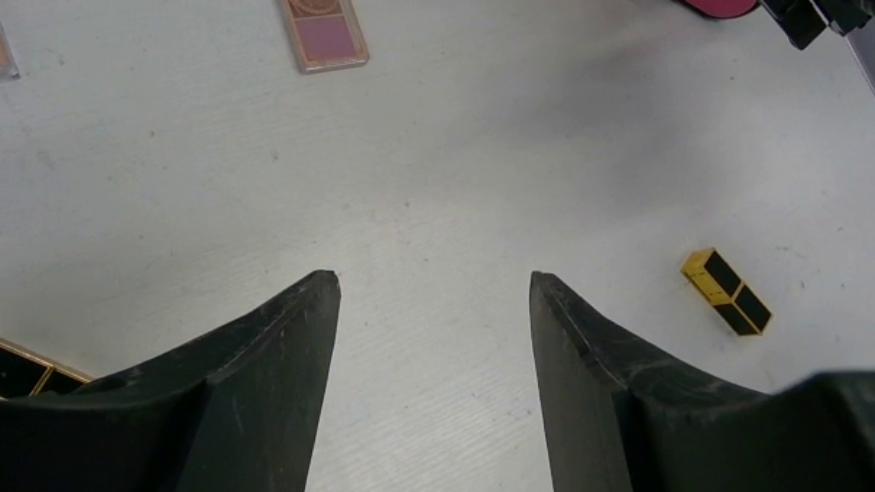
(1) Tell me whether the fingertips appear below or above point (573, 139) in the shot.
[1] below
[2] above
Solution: 1
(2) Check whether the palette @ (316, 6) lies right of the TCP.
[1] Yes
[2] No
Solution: 2
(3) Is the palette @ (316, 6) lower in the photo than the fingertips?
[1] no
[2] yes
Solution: 1
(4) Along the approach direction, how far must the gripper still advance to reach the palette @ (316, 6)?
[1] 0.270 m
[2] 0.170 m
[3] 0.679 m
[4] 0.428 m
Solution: 1
